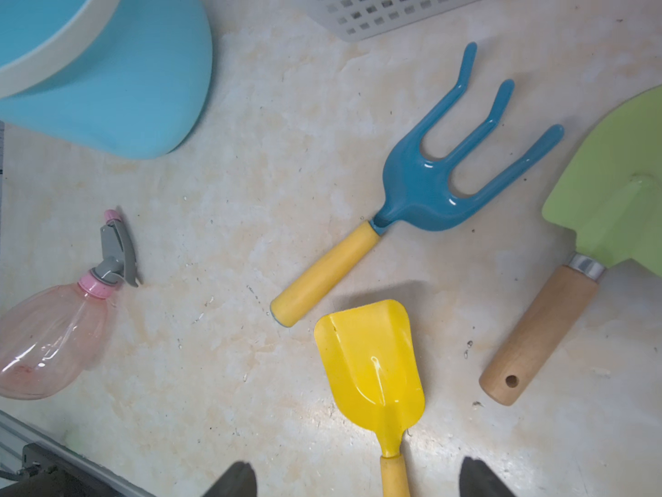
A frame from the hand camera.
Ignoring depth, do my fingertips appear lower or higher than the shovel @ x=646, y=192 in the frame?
lower

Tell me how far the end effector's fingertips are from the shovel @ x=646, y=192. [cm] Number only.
18.4

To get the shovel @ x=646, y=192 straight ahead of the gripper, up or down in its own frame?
up

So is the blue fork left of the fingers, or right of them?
right

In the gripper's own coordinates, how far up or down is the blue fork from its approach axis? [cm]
4.4 up

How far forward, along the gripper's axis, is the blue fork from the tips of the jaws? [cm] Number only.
14.4

